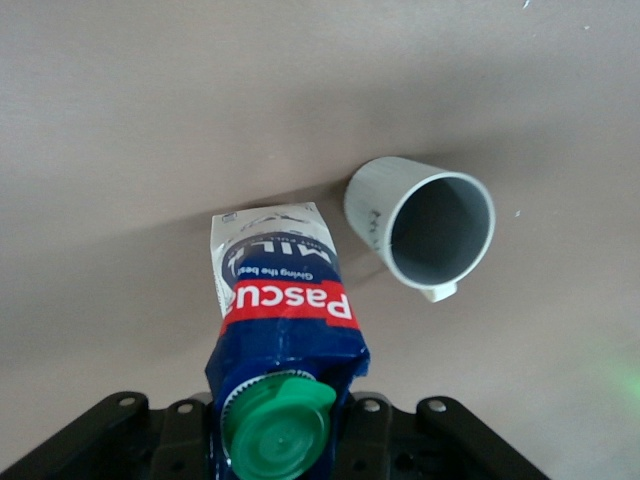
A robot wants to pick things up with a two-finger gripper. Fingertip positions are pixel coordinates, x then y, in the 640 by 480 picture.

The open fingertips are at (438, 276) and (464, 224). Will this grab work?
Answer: No

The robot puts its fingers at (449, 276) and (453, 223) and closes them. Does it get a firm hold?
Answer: No

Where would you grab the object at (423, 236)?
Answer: [[389, 277], [405, 159]]

